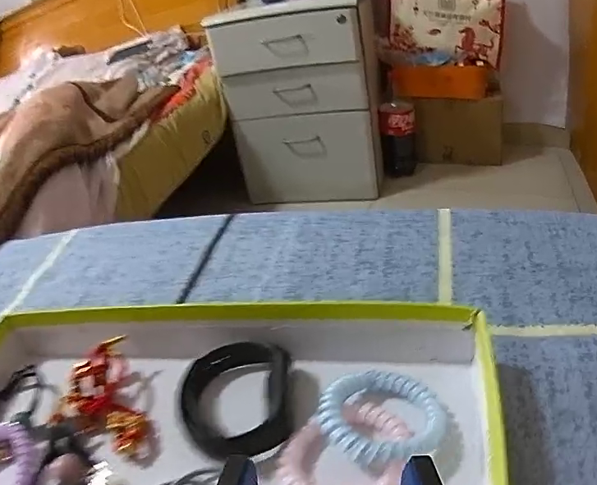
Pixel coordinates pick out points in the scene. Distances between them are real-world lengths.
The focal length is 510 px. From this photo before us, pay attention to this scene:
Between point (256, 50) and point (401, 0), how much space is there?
48.4 cm

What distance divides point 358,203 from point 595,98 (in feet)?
2.394

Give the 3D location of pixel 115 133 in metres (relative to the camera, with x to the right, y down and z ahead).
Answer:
(-0.390, -0.247, 1.027)

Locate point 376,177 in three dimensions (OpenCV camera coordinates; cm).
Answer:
(21.4, -18.4, 139.7)

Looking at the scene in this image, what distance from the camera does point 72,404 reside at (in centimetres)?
22.1

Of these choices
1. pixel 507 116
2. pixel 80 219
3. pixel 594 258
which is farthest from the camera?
pixel 507 116

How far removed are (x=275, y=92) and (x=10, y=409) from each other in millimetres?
1160

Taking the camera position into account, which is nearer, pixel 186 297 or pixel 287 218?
pixel 186 297

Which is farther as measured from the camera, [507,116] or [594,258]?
[507,116]

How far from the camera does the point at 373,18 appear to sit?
141.7 centimetres

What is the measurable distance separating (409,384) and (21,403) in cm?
21.6

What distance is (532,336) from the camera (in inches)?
9.04

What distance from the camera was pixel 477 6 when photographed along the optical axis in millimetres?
1307

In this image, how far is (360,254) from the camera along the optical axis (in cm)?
30.6

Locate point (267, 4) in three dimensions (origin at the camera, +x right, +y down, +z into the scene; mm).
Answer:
(-90, -657, 1276)

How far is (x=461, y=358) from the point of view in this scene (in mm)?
220

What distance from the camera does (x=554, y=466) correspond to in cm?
16.8

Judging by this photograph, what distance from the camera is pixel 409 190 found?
1444 millimetres

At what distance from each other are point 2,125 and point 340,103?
0.914m

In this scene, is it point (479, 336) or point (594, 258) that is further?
point (594, 258)

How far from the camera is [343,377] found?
0.706 ft

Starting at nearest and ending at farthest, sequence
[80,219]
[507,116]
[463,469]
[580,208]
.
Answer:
[463,469] → [80,219] → [580,208] → [507,116]

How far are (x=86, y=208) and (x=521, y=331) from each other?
2.508 ft
